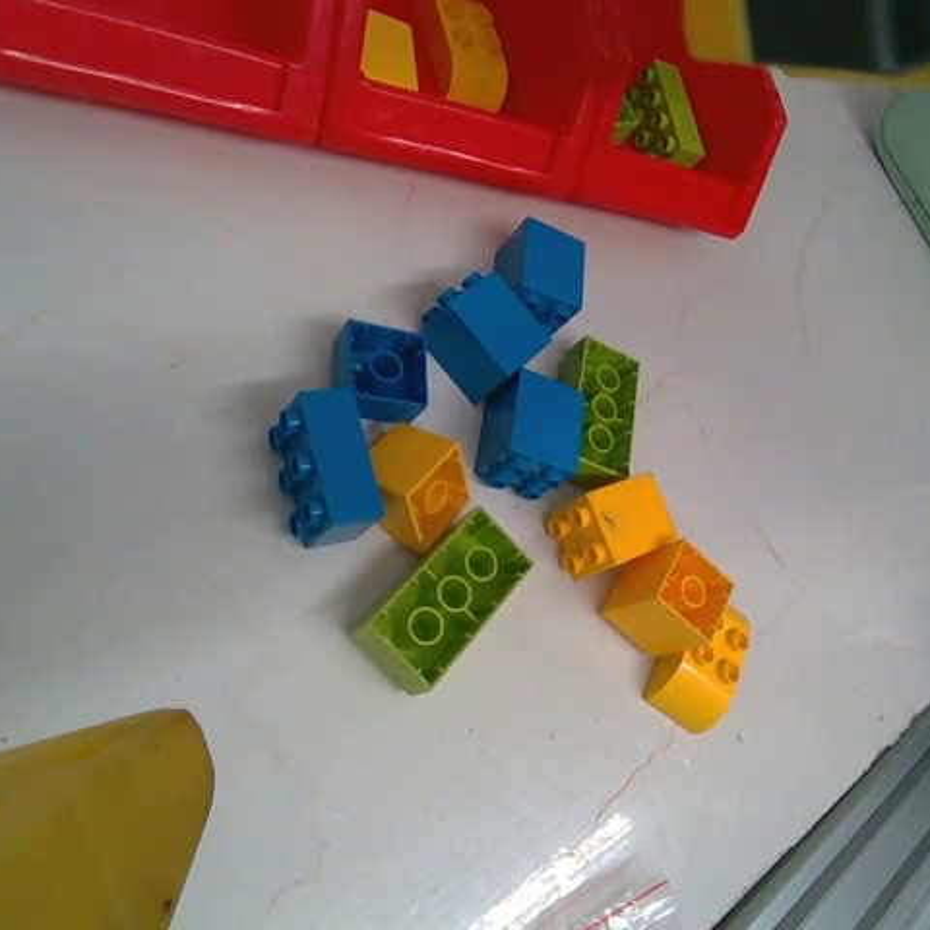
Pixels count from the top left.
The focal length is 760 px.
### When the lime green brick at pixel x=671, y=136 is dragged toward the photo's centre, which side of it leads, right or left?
left

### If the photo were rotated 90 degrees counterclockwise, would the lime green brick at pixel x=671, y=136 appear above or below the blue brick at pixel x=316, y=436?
above

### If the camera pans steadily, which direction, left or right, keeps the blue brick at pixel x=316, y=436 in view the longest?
left

